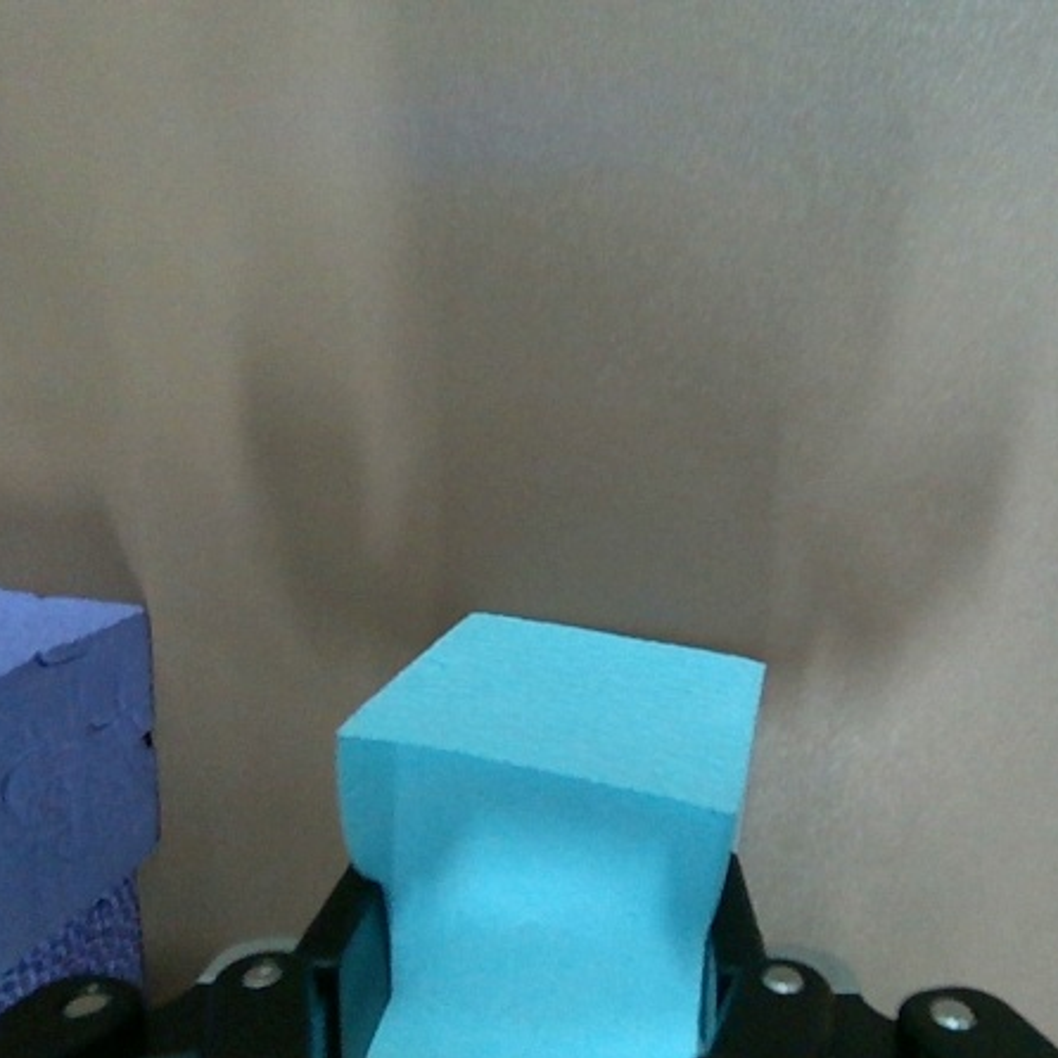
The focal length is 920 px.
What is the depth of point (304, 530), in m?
0.191
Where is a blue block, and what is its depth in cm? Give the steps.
Pixel: (542, 784)
Endpoints: (350, 840), (715, 903)
Apparent span = sqrt((715 - 350)^2 + (903 - 840)^2) = 370 px
Real span: about 5.4 cm
Depth = focal length * real span / apparent span = 920 * 5.4 / 370 = 13.4 cm
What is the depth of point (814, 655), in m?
0.179
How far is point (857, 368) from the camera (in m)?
0.164
